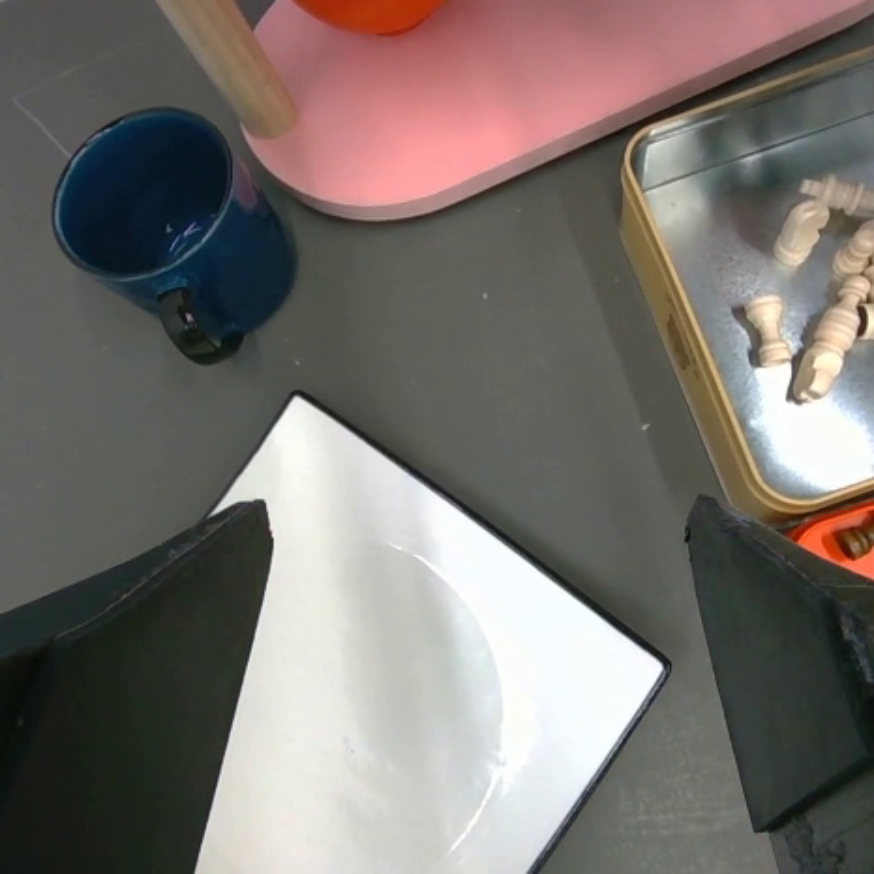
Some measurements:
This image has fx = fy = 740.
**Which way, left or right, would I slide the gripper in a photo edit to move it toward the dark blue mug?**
Left.

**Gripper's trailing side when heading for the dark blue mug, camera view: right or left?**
Right.

